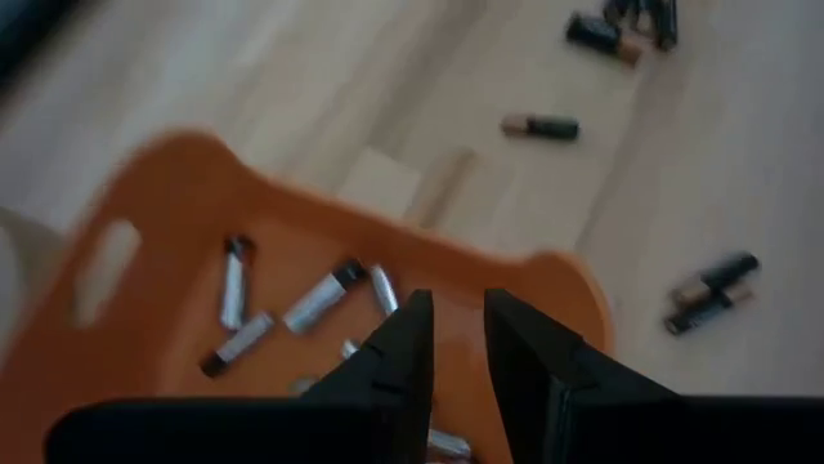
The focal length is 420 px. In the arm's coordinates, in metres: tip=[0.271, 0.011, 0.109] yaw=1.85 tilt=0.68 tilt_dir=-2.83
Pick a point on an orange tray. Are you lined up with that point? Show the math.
Orange tray: pixel (189, 197)
Going straight down, the gripper lands at: (440, 343)
Gap right in the picture ≈ -0.119 m
Gap up in the picture ≈ 0.063 m
Picture right, in the arm's axes = (cos(yaw), sin(yaw)) = (cos(1.85), sin(1.85)) = (-0.276, 0.961)
Picture up, in the arm's axes = (-sin(yaw), cos(yaw)) = (-0.961, -0.276)
Move = gap right × picture right + gap up × picture up = -0.119 × (-0.276, 0.961) + 0.063 × (-0.961, -0.276) = (-0.028, -0.132) m
Target = tip + move = (0.271, 0.011) + (-0.028, -0.132) = (0.243, -0.121) m
Distance to move = √((-0.028)² + (-0.132)²) = 0.135 m
Lined up (within 0.02 m)? 0.135 ≥ 0.02, so no
